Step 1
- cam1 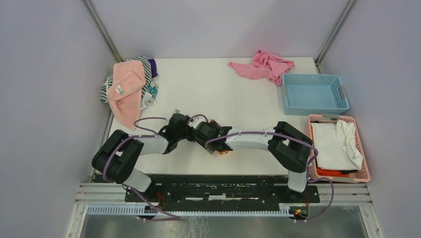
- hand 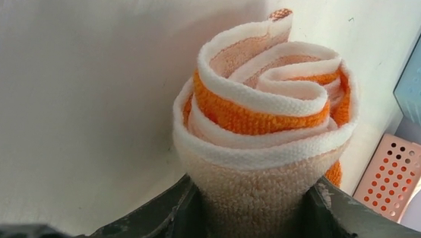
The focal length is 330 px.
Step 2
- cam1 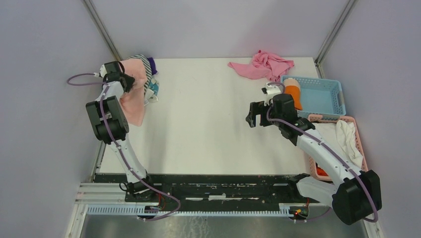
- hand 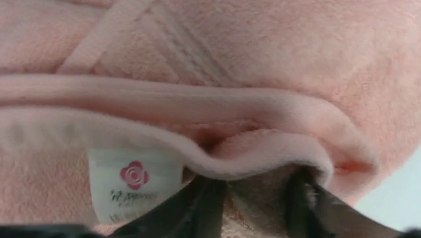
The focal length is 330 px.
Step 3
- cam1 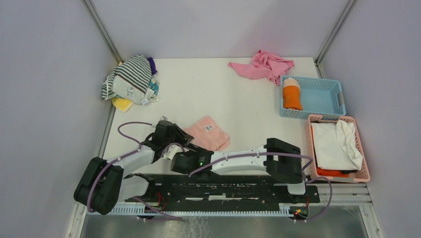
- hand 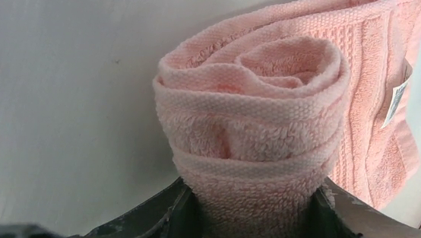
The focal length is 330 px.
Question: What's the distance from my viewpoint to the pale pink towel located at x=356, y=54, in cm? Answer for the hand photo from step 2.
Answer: 11.1 cm

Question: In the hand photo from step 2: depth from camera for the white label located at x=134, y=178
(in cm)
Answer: 12.1 cm

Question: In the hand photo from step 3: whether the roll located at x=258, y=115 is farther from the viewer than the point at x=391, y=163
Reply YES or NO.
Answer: NO

